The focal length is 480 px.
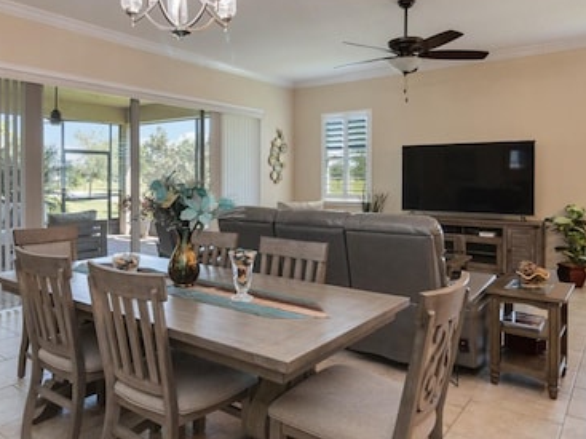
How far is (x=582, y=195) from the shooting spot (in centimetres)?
597

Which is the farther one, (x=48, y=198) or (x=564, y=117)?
(x=564, y=117)

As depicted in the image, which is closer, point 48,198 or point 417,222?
point 417,222

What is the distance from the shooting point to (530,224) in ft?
19.3

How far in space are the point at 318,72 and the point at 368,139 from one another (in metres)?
1.28

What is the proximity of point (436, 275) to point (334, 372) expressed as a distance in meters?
1.24

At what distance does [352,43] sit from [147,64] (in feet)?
7.89

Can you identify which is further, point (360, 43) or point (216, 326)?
point (360, 43)

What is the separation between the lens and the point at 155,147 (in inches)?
234

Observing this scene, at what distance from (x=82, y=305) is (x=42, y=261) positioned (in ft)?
0.92

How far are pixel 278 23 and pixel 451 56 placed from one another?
1726mm

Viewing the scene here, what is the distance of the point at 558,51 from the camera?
5969mm

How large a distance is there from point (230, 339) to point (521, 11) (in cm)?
464

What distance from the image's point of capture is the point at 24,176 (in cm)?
438

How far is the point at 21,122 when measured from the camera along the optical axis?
4300 mm

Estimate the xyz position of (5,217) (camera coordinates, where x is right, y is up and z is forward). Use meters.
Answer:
(-2.73, 0.02, 4.27)

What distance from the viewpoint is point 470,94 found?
6565 mm

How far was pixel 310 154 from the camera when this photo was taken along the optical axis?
8.00 m

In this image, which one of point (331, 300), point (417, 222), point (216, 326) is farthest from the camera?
point (417, 222)

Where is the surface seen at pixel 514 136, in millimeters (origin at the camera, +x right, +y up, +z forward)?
(2771, 1070, 6302)

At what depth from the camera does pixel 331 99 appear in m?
7.71

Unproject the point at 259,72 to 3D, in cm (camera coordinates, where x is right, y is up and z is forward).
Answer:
(-53, 225, 713)

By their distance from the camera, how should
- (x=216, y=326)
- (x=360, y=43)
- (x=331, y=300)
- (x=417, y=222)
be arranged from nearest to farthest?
(x=216, y=326) < (x=331, y=300) < (x=417, y=222) < (x=360, y=43)
